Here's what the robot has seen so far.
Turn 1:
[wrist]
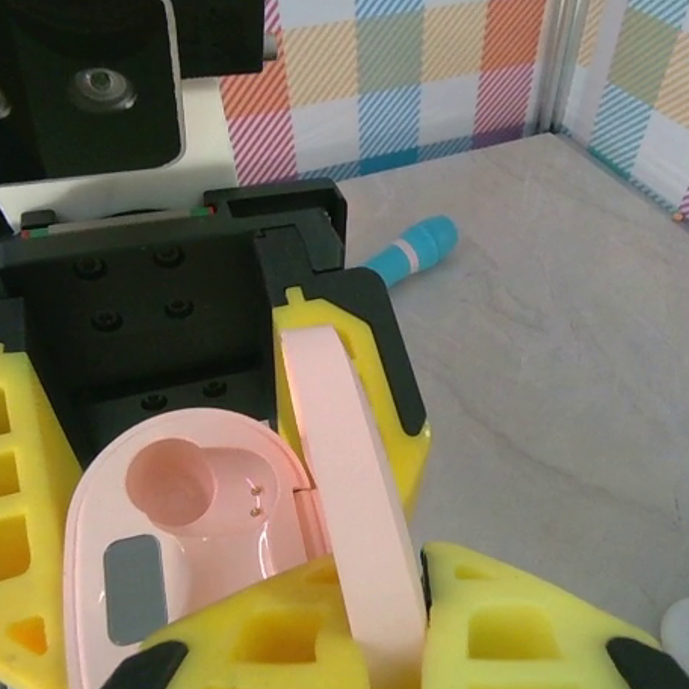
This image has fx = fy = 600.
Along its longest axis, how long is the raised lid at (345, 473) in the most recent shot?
I make the raised lid at (345, 473) in the most recent shot about 4.4 cm.
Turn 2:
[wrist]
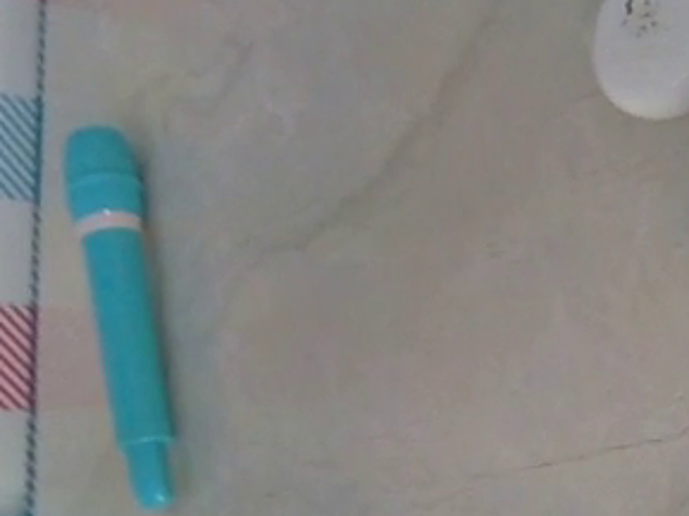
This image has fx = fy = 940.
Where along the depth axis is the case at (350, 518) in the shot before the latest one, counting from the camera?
6.6 cm, roughly.
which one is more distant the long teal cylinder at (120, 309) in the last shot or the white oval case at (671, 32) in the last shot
The long teal cylinder.
